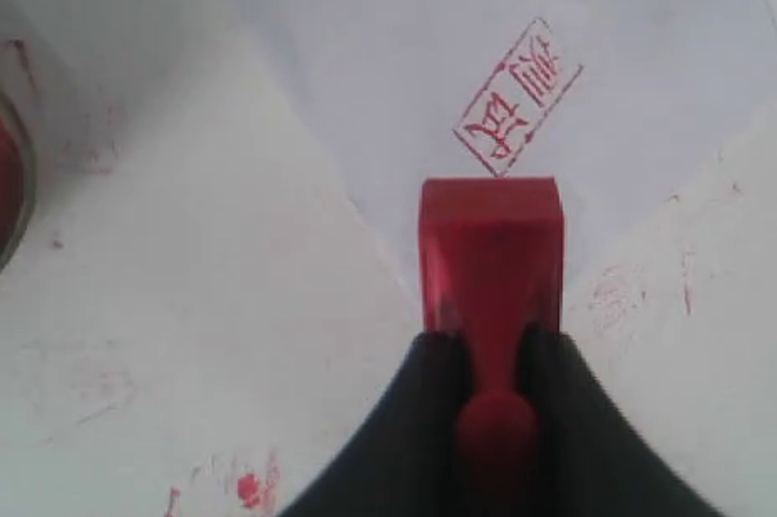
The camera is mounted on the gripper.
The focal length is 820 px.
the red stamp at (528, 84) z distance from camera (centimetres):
21
